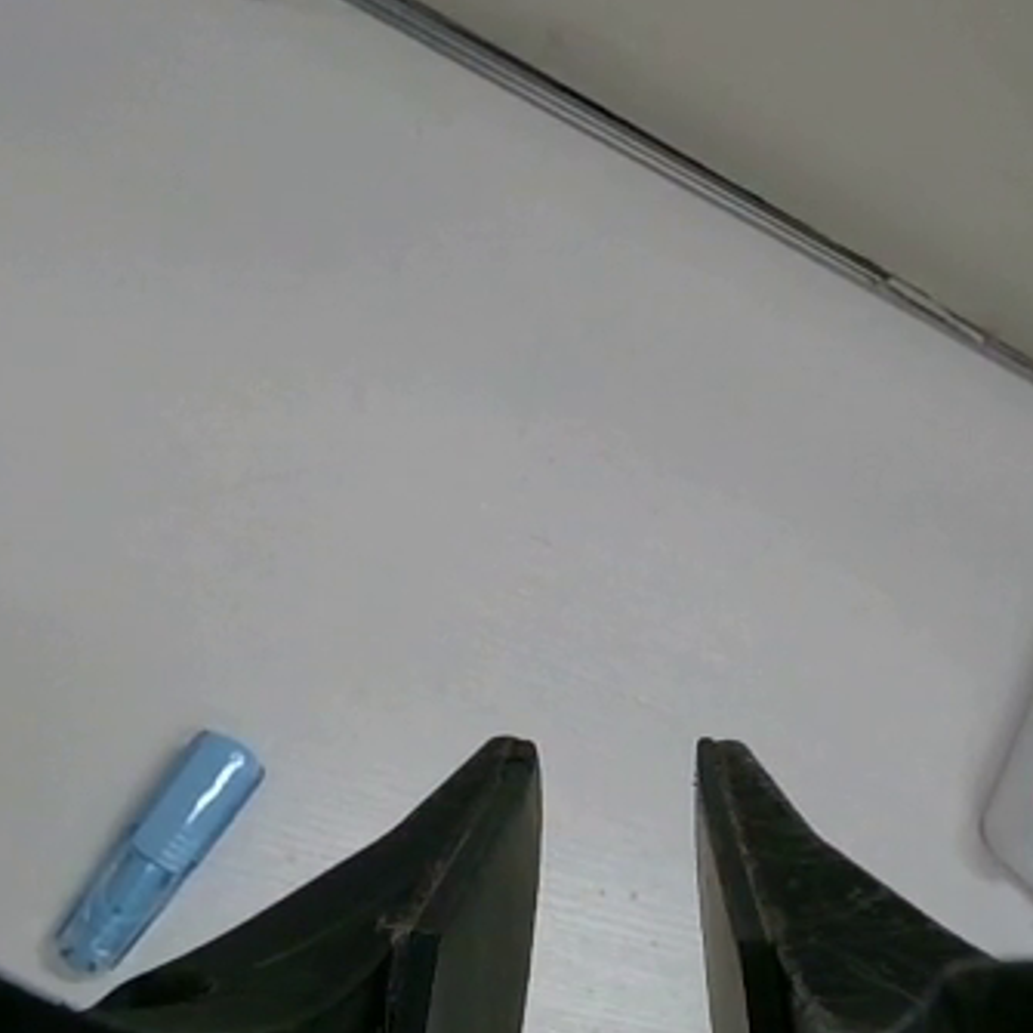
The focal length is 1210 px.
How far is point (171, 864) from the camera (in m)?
0.371
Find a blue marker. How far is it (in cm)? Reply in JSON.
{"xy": [217, 769], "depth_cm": 39.2}
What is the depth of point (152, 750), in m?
0.396
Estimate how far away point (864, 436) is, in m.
0.665
